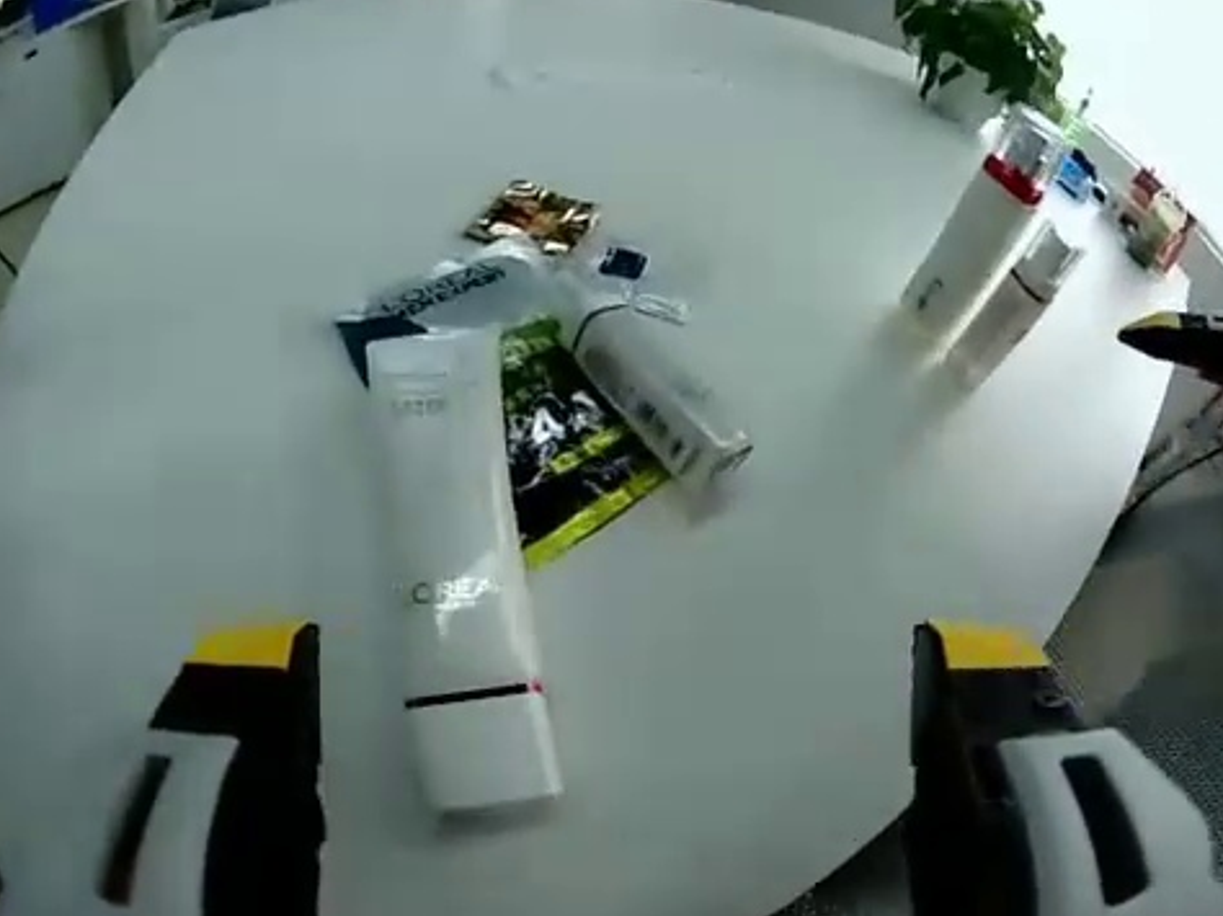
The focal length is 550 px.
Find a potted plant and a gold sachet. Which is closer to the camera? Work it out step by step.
Potted plant: pixel (979, 27), depth ≈ 64.7 cm
Gold sachet: pixel (532, 212), depth ≈ 31.8 cm
Depths: 31.8 < 64.7
Answer: gold sachet
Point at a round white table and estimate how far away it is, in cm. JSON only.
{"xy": [248, 156], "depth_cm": 32.3}
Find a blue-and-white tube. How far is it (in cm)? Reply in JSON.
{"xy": [434, 295], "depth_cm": 25.8}
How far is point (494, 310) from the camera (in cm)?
25.7
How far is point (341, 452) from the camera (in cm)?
20.0
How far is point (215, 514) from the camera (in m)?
0.170
